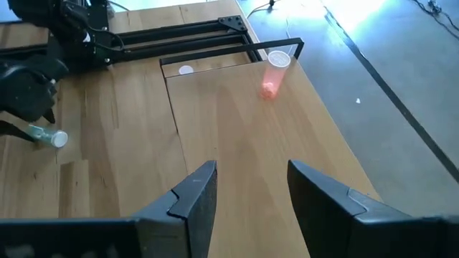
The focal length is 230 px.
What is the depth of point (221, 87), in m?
0.319
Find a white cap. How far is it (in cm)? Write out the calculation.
Location: (277, 56)
Opposite edges: (268, 59), (290, 59)
Span in pixels = 290 − 268 = 22 px
True span ≈ 2.5 cm
Distance from the camera = focal length × true span ÷ span in pixels = 230 × 2.5 ÷ 22 = 26.1 cm
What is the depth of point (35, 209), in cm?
35.5
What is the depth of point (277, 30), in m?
1.969
